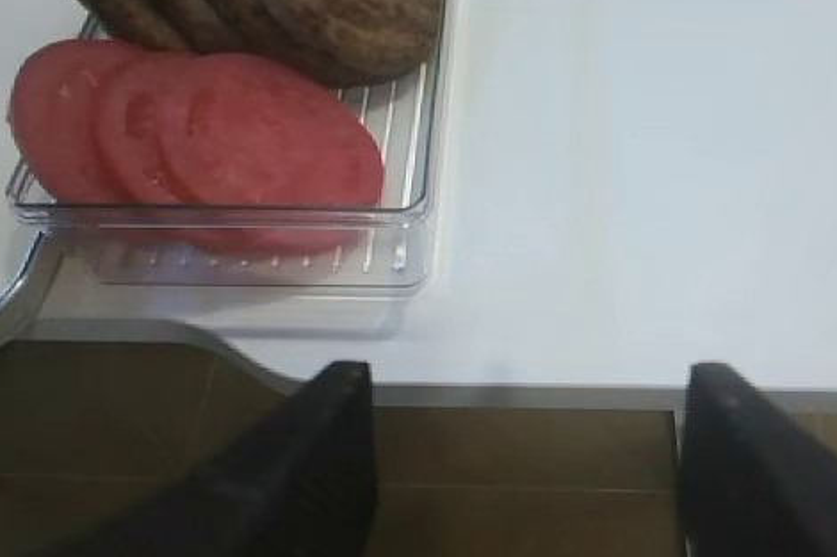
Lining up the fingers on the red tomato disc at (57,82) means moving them 0.156 m to the left and 0.018 m up.
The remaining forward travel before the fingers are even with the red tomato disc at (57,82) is 0.192 m.
